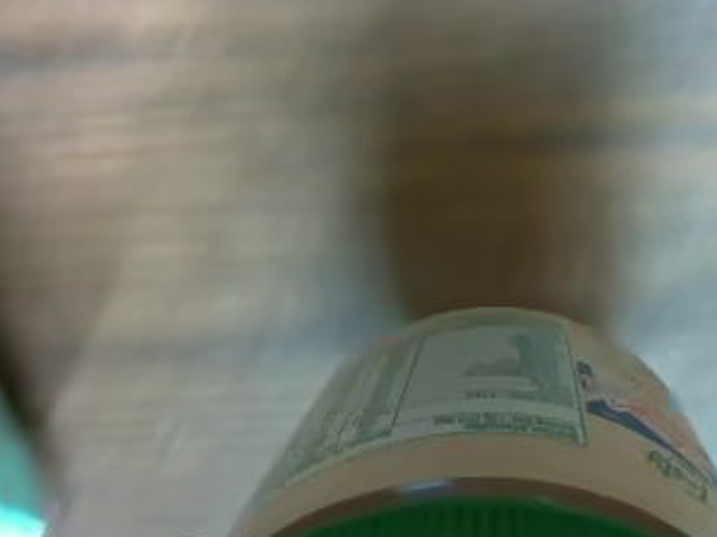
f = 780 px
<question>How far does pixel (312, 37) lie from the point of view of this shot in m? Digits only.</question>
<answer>0.151</answer>
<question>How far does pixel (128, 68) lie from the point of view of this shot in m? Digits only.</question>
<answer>0.161</answer>
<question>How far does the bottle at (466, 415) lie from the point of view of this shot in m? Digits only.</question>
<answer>0.078</answer>
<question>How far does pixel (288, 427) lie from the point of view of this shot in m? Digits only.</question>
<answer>0.178</answer>
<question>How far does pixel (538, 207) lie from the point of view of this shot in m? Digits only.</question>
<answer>0.151</answer>
